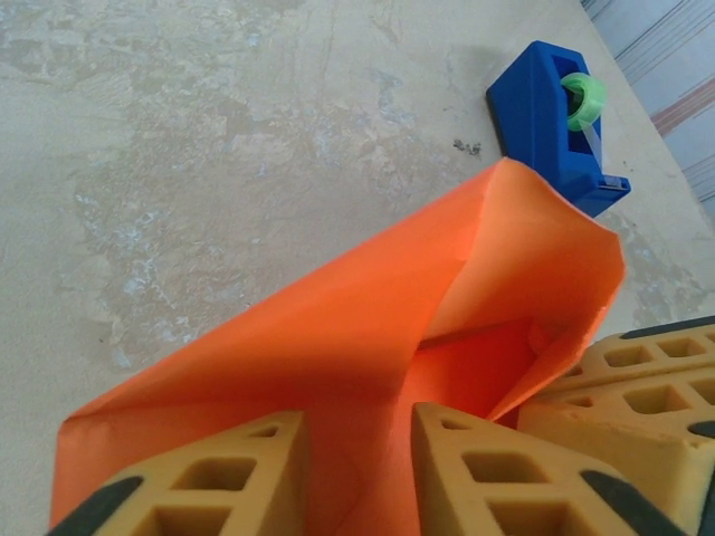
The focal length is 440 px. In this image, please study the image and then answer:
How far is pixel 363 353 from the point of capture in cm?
8.6

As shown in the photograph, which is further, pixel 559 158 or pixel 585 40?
pixel 585 40

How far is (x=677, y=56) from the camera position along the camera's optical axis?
0.565m

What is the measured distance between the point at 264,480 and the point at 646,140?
603mm

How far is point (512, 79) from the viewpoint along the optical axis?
387 mm

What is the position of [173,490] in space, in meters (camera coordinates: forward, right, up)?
(0.061, -0.026, -0.032)

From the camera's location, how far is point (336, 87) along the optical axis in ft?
1.143

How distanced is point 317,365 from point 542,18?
0.589 meters

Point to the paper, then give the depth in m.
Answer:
(336, 336), 0.083 m

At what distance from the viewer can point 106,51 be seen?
281mm

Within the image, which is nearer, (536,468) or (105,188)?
(536,468)

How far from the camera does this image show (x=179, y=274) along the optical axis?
0.247 meters

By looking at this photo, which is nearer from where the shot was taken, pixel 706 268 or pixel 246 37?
pixel 246 37

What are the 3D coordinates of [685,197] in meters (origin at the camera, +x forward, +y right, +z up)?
(0.497, 0.384, 0.079)

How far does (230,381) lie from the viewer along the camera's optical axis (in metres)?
0.089

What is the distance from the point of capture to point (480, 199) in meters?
0.072

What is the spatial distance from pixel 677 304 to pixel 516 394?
0.412 metres

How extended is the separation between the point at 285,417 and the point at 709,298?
1.707 ft
